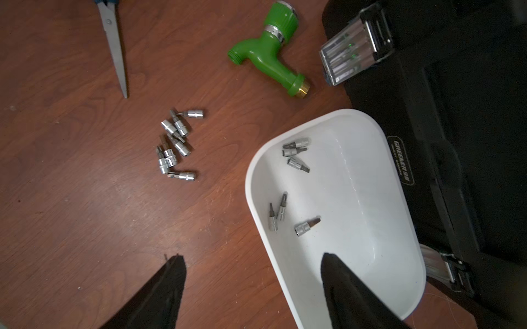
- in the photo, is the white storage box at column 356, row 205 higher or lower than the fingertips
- higher
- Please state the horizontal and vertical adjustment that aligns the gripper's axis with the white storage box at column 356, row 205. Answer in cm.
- right: 14.5 centimetres, then down: 8.4 centimetres
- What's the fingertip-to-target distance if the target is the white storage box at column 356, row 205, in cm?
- 22.7 centimetres
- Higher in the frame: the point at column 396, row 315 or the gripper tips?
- the gripper tips
